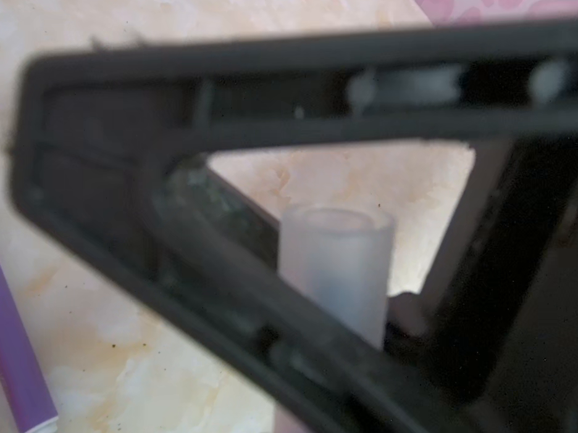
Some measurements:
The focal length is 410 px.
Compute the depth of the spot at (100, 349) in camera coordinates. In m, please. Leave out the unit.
0.226
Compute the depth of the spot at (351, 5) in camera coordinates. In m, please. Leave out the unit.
0.515
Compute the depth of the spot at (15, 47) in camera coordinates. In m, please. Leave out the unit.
0.276
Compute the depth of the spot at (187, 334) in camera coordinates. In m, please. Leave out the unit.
0.045
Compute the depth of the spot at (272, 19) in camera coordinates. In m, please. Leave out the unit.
0.423
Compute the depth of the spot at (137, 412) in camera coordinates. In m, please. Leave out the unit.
0.221
